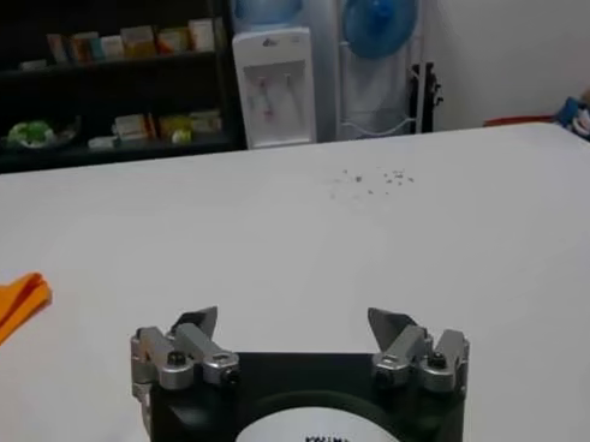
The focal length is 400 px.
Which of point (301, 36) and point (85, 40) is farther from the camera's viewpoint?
point (85, 40)

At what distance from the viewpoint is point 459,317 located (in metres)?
0.32

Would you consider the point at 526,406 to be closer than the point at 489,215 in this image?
Yes

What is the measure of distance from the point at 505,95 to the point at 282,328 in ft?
6.51

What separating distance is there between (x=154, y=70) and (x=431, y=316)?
1.89 metres

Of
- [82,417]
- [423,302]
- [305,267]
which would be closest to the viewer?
[82,417]

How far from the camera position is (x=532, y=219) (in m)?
0.43

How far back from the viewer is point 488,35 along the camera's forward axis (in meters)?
1.78

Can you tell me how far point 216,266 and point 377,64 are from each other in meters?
1.70

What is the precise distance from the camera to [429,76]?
1769 millimetres

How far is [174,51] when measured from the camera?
5.681ft

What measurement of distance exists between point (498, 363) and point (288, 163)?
413mm

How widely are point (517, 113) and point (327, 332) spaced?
2019 mm

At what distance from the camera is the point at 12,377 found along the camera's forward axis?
11.93 inches

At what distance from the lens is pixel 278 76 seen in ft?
5.04

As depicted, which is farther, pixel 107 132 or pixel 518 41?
pixel 107 132

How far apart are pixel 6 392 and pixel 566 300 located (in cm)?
44.8

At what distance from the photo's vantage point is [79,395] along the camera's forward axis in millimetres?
284

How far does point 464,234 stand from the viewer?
42.0 cm

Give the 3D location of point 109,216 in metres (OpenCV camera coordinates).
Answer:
(-0.251, -0.006, 0.526)

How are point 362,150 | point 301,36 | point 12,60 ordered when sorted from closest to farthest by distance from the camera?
point 362,150 → point 301,36 → point 12,60

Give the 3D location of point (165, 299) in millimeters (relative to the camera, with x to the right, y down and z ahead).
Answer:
(-123, 75, 370)

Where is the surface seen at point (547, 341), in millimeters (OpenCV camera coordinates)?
(183, 88, 295)
